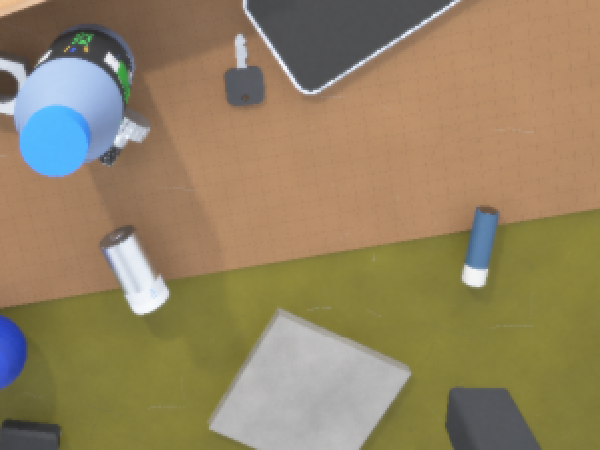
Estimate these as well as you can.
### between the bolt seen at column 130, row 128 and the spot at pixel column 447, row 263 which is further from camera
the spot at pixel column 447, row 263

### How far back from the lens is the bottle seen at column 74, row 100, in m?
0.387 metres

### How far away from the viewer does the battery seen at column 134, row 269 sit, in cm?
52.9 centimetres

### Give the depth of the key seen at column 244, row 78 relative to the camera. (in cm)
50.8 centimetres

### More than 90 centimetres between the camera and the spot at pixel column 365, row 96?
no

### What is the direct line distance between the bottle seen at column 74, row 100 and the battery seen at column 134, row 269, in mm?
165 millimetres

